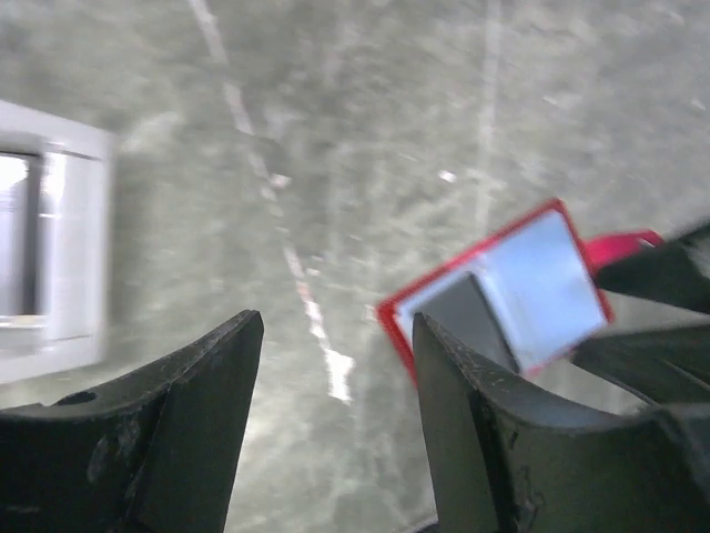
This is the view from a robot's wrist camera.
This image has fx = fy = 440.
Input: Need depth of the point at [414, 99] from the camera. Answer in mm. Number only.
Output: 286
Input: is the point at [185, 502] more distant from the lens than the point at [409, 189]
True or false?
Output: False
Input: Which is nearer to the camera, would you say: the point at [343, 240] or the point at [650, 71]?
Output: point at [343, 240]
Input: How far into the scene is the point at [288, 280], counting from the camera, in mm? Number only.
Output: 275
